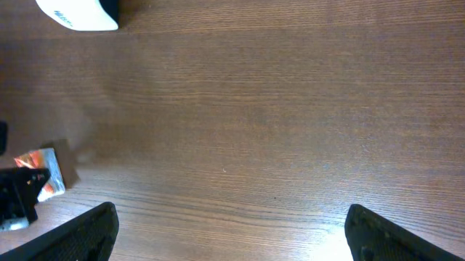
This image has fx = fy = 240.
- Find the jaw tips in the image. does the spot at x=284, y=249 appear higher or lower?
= lower
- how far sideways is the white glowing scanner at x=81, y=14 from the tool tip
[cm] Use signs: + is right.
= -19.9
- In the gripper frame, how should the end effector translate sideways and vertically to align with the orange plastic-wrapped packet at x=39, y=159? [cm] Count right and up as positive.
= [-29.7, -12.0]
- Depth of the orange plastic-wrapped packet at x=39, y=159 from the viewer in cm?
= 36.1
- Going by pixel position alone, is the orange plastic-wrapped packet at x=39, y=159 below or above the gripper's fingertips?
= above
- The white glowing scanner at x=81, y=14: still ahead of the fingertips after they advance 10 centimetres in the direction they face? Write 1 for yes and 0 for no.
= 1
